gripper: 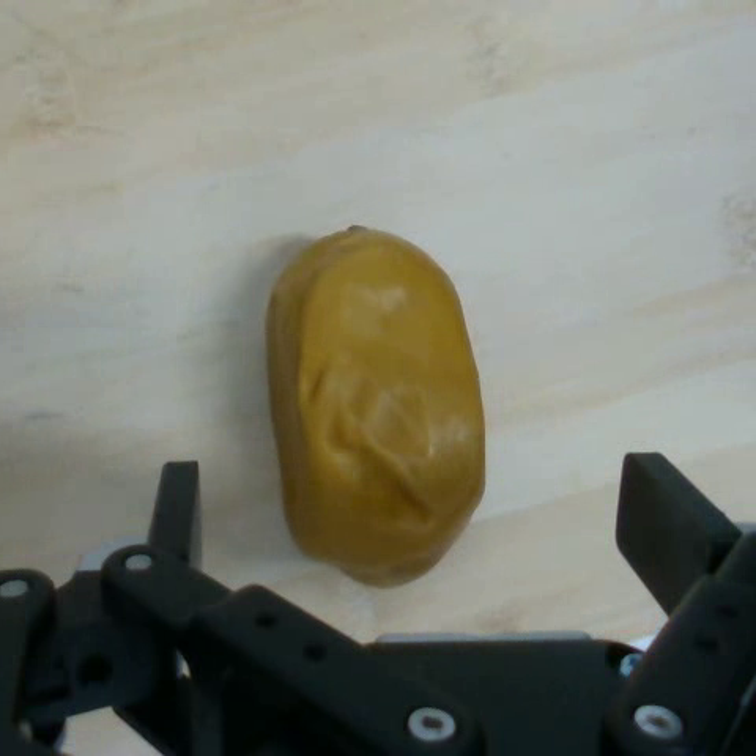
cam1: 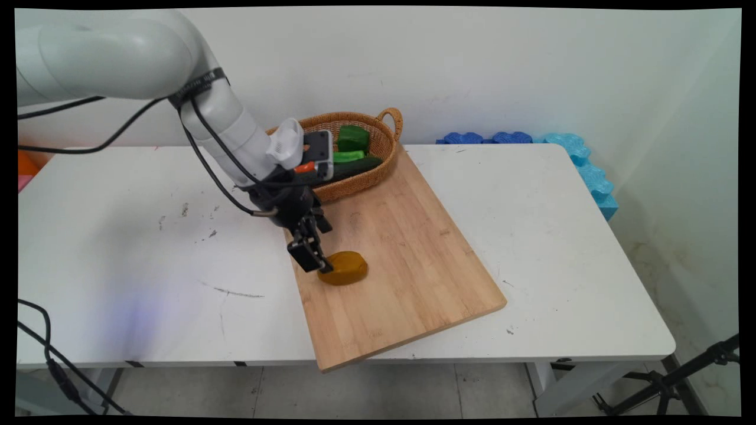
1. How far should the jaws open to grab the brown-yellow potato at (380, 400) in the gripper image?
4.6 centimetres
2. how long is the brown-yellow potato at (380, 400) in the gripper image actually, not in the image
8.4 centimetres
